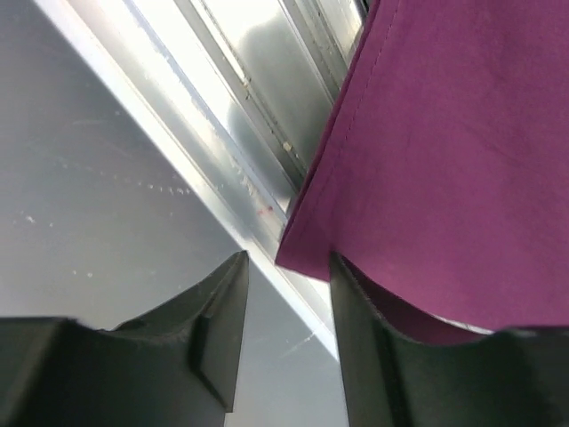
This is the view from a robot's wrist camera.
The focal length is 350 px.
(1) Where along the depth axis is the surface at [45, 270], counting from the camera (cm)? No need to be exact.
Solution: About 21 cm.
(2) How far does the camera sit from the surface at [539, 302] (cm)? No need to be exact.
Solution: The surface at [539, 302] sits about 16 cm away.
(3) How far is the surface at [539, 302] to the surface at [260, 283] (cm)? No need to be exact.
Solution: Just about 13 cm.
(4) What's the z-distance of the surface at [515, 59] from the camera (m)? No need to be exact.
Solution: 0.10 m or so.
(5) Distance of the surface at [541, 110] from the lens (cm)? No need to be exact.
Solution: Roughly 11 cm from the viewpoint.
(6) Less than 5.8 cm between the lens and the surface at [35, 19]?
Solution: No
